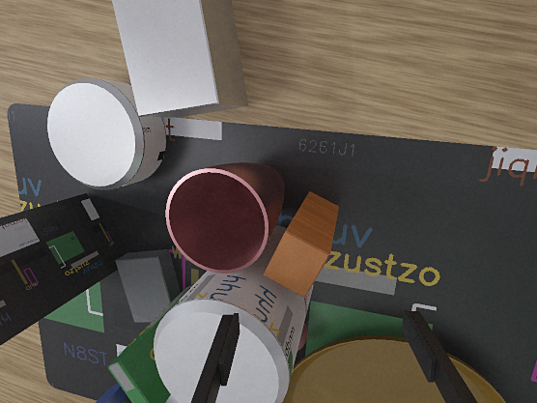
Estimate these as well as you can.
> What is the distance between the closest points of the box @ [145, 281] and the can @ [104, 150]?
6.6 cm.
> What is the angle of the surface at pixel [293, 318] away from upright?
0°.
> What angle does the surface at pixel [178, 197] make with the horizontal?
88°.
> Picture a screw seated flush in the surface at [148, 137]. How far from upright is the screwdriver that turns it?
89°.
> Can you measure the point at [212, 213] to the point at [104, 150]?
9.8 cm.
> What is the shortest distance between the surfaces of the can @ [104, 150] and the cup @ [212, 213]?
6.1 cm.
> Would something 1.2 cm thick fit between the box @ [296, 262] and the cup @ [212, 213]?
No.
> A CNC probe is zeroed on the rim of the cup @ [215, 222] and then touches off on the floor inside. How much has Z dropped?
7.5 cm.
